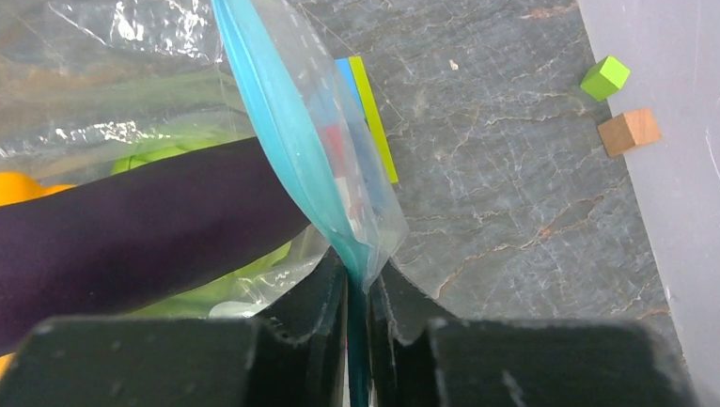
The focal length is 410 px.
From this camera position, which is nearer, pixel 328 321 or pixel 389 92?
pixel 328 321

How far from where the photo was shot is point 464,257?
30.6 cm

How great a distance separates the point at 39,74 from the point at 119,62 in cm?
5.0

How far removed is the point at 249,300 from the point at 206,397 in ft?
0.803

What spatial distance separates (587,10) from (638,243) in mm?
228

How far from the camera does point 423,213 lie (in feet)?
1.005

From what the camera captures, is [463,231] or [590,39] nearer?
[463,231]

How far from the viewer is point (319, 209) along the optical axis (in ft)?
0.376

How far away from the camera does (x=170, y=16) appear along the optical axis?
11.78 inches

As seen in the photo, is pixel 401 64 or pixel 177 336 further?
pixel 401 64

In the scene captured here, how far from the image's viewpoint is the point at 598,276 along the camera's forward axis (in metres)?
0.326

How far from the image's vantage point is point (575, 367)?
0.032 m

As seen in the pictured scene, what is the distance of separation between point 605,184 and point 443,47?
184 mm

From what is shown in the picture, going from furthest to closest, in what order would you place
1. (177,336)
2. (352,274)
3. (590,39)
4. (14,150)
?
(590,39) > (14,150) > (352,274) > (177,336)

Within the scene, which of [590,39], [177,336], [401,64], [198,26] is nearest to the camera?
[177,336]

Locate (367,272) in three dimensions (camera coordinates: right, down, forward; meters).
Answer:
(0.002, 0.019, 0.114)

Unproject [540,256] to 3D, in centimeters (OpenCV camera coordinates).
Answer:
(14.3, 4.2, 31.9)

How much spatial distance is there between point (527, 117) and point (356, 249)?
28.6cm

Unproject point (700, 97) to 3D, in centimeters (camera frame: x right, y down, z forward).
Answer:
(28.1, -8.7, 32.9)

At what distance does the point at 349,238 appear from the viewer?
4.56 inches

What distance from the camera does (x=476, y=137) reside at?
0.331 m

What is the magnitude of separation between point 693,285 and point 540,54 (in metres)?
0.239

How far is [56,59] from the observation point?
0.903ft
